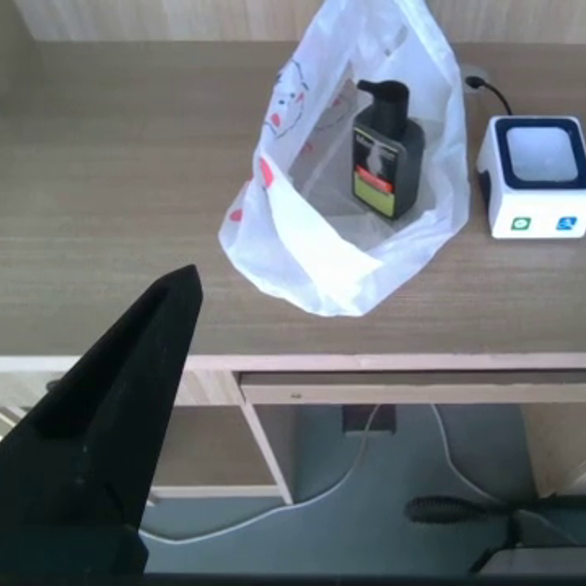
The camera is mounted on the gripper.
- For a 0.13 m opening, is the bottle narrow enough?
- yes
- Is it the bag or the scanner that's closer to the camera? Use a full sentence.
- Of the two, the bag and the scanner, the one nearest the camera is the bag.
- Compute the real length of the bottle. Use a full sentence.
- Taking its longest dimension, the bottle measures about 0.128 m.
